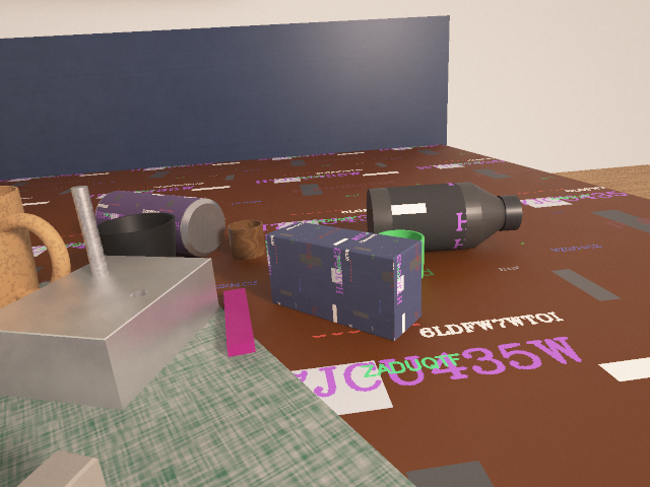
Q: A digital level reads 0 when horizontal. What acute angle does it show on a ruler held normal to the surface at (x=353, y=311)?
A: 0°.
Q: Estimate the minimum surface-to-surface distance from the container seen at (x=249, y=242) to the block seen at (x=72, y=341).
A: 0.093 metres.
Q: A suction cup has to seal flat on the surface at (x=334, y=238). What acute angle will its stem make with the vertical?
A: 0°.
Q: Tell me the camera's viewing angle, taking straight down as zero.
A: 71°.
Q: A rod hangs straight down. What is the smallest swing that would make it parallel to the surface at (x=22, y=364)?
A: 0°.
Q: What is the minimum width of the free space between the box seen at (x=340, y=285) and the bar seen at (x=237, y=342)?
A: 0.017 metres.
